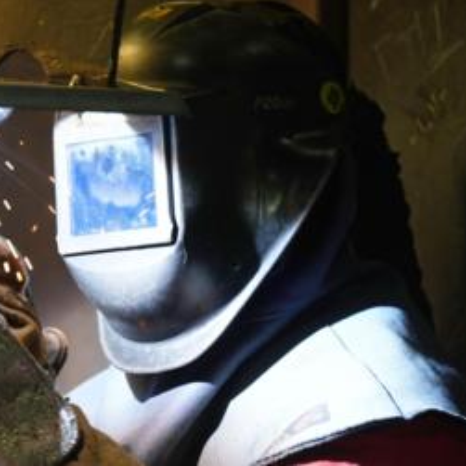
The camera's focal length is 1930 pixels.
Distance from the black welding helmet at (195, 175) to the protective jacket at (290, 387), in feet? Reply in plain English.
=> Between the protective jacket at (290, 387) and the black welding helmet at (195, 175), the distance is 0.6ft.
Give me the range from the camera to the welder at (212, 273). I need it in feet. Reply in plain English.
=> Looking through the camera, the welder at (212, 273) is about 5.0ft away.
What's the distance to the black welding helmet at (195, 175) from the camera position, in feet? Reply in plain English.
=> The estimated depth of the black welding helmet at (195, 175) from the camera is 5.0ft.
